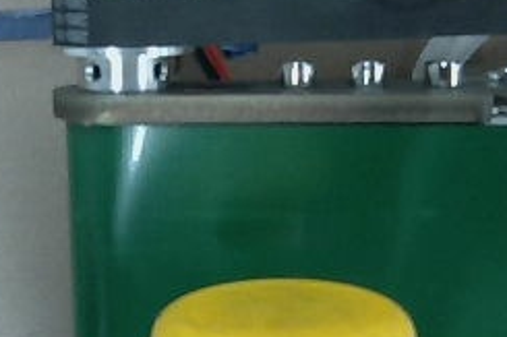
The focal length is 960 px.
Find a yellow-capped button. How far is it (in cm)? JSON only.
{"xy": [267, 333], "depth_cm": 14.0}
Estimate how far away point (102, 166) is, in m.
0.18
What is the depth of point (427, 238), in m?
0.18
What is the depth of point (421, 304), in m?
0.19
